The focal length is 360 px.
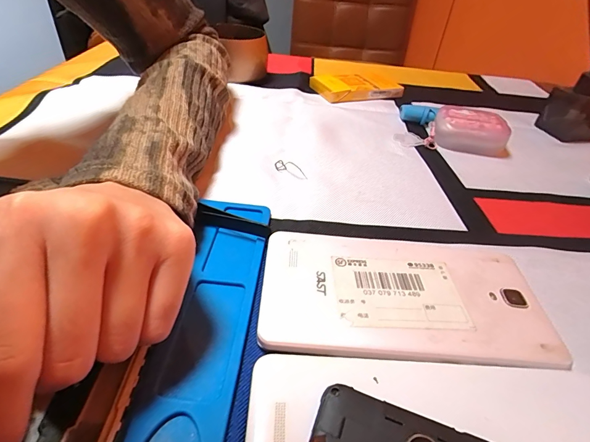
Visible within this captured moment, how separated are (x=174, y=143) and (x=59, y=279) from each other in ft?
0.41

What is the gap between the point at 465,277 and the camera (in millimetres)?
194

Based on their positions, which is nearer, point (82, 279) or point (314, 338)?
point (82, 279)

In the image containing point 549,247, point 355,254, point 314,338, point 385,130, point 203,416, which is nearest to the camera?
point 203,416

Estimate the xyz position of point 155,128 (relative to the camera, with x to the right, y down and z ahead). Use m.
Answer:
(-0.083, -0.055, 0.212)

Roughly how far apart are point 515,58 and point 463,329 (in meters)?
0.64

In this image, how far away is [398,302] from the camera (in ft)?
0.57

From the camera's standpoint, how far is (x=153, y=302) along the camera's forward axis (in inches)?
5.14

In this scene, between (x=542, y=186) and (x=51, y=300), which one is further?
(x=542, y=186)

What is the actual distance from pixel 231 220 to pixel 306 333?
0.08 meters

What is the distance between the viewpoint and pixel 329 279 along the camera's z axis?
18.2 cm

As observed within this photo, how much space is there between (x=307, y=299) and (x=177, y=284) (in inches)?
2.54

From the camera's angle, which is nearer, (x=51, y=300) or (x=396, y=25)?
(x=51, y=300)

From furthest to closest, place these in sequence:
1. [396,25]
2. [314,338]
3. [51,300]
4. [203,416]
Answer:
[396,25]
[314,338]
[203,416]
[51,300]

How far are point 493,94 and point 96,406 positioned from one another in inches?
23.17

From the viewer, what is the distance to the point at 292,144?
31.7cm

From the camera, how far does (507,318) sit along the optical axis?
17.4cm

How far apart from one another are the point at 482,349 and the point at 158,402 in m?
0.14

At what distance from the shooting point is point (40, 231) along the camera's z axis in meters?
0.10

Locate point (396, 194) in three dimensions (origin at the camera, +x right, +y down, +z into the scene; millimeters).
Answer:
(78, -21, 274)

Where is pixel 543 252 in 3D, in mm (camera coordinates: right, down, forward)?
(160, 20, 230)

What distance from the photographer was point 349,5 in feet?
3.93

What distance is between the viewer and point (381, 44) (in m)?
1.25
